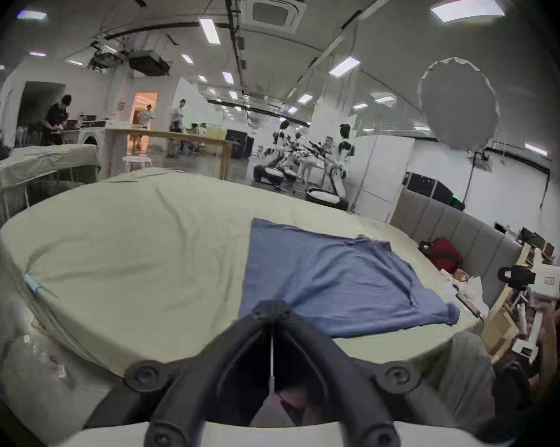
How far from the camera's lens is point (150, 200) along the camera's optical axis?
1.815 feet

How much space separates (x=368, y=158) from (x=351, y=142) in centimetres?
113.1

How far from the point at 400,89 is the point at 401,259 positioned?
8210 mm

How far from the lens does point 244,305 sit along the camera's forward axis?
11.14 inches

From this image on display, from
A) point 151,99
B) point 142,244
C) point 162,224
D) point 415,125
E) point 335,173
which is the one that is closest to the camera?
point 142,244

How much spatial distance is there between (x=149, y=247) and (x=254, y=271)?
0.247 metres

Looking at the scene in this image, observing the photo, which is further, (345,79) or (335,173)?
(345,79)

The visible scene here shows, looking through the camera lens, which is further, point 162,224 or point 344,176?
point 344,176

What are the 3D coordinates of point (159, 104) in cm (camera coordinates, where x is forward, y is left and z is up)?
(478.2, 447.7, 453.1)

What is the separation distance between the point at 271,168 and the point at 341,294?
394.4 cm

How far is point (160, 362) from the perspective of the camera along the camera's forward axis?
0.144 m

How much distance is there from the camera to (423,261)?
0.784 metres

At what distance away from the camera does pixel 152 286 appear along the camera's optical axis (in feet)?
0.808

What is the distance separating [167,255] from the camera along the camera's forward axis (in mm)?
330

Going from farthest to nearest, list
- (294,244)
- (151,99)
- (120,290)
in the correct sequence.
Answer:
1. (151,99)
2. (294,244)
3. (120,290)

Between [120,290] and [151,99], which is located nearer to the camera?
[120,290]

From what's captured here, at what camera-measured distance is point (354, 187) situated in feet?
12.442

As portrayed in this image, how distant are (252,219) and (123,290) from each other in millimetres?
484

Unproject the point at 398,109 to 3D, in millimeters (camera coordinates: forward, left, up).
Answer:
(6076, -5564, 5256)

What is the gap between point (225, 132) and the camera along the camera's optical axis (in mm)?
6941

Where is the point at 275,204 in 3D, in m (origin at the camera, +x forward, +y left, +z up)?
(0.927, 0.024, 0.096)

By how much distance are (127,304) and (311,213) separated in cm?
89.8

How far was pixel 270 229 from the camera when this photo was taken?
600mm
